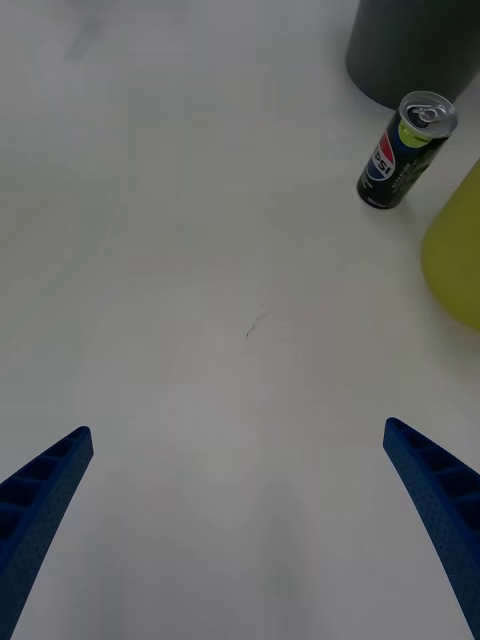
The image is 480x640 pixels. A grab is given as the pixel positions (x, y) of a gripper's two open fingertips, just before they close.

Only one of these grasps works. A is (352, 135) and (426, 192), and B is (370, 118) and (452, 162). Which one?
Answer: B

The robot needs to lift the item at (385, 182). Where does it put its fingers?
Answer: [[377, 117], [446, 161]]

